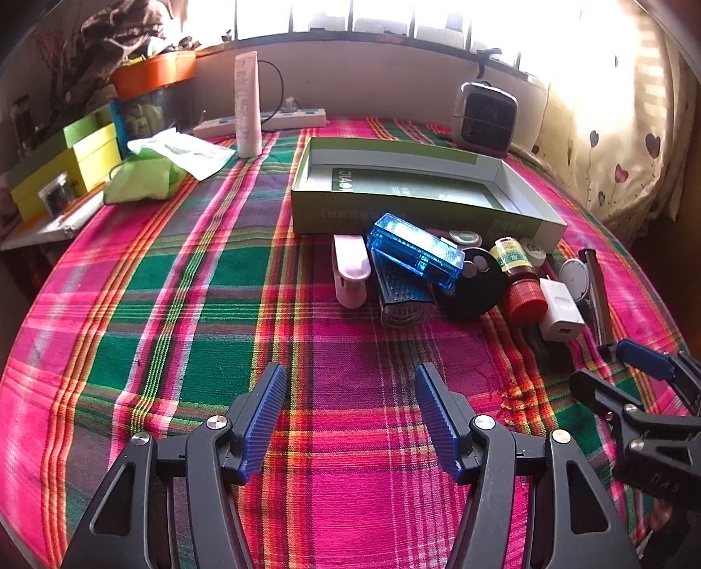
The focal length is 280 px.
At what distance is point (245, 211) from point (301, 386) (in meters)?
0.167

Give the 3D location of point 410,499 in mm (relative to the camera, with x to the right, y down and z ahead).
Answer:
(25, 87, 86)

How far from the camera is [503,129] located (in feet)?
1.260

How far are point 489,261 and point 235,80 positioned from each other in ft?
1.156

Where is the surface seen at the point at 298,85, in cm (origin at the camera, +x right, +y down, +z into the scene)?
(-12.2, -47.3, 52.1)

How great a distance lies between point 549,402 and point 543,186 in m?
0.414

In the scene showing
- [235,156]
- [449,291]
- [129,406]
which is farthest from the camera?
[235,156]

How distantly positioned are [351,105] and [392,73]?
128 millimetres

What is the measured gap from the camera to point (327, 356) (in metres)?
0.133

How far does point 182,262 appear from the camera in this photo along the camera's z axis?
17.6 centimetres

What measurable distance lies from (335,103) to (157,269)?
57.6 centimetres

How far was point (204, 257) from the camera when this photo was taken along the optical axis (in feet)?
0.592

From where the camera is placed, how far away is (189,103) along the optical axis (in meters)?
0.506

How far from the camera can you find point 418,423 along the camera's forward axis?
0.111 meters

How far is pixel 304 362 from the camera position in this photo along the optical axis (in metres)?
0.130

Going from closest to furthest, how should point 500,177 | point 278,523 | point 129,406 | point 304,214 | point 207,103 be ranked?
point 278,523 → point 129,406 → point 304,214 → point 500,177 → point 207,103

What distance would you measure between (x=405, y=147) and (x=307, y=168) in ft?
0.388

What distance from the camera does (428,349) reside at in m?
0.139

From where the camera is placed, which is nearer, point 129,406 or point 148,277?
point 129,406

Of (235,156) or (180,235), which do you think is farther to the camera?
(235,156)

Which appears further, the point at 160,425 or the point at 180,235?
the point at 180,235

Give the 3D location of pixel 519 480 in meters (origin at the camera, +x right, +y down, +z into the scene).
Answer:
(0.082, 0.092, 0.088)

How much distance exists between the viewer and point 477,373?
5.10 inches
